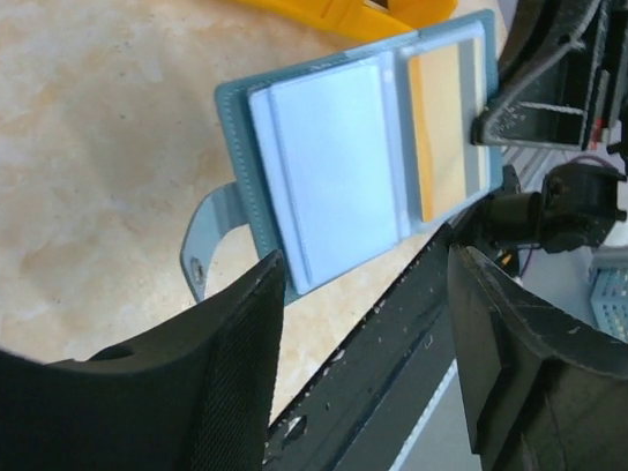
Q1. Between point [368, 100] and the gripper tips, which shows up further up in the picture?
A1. point [368, 100]

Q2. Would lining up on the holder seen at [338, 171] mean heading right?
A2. no

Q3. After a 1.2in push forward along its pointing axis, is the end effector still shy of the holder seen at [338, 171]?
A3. yes

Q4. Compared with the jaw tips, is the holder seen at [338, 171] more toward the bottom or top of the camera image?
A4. top

